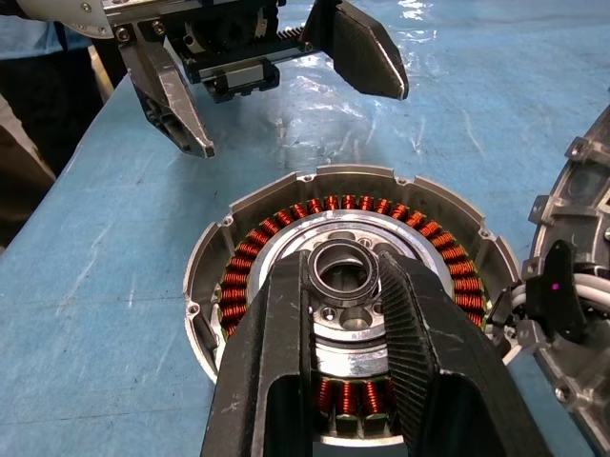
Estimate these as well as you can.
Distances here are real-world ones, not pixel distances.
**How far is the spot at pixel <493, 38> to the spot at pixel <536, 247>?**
31.4 centimetres

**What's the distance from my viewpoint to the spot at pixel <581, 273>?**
8.3 centimetres

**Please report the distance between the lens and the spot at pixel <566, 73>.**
27.9 centimetres

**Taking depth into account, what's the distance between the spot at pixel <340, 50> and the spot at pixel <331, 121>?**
7.0 centimetres

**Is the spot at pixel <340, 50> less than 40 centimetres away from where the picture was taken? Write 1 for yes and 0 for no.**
1

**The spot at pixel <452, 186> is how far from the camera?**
19.2 centimetres

